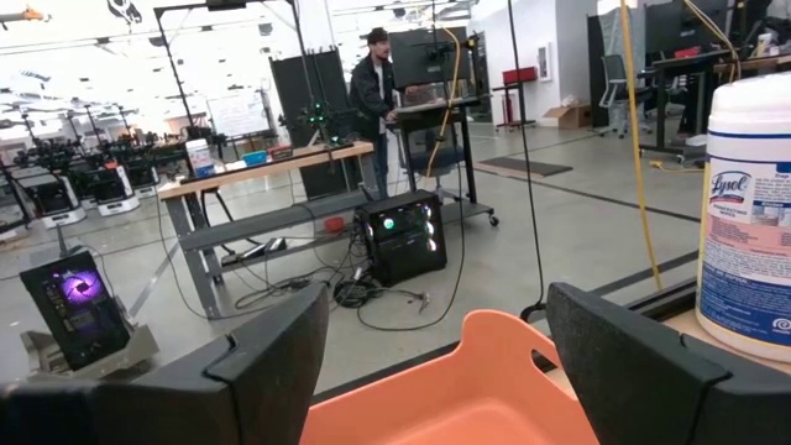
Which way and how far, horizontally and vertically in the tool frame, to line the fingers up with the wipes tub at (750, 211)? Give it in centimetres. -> 21.7 centimeters right, then 2.3 centimeters down.
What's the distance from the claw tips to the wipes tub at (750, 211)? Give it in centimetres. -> ~26.3 centimeters.
